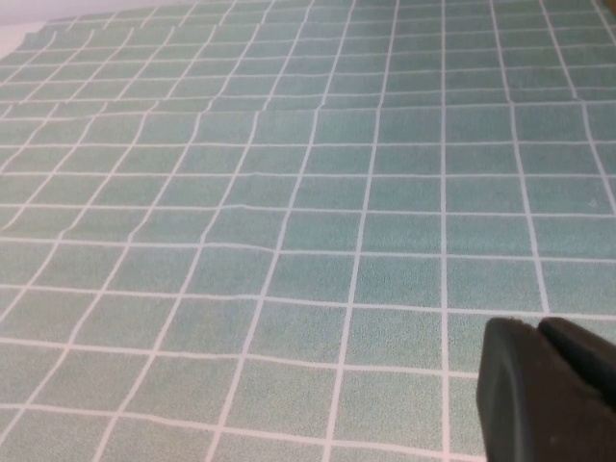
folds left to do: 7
Q1. Please give distance of pixel column 346, row 188 from the cloth at column 289, row 192.
A1. 0.04 m

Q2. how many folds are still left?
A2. there are 7 folds left to do.

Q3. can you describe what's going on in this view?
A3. a pale green surface with a whitish grid pattern fills most of the view, with some gentle ripples on the left. a dark, rounded shape pokes in at the bottom right corner, probably part of the gripper. nothing else is sitting out in the open middle area.

Q4. Could you estimate how far the cloth at column 289, row 192 is from the camera?
A4. 0.38 m

Q5. Work out how far pixel column 141, row 204 is from the camera's viewpoint.
A5. 0.39 m

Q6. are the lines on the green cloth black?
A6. no, the lines on the cloth are whitish, not black.

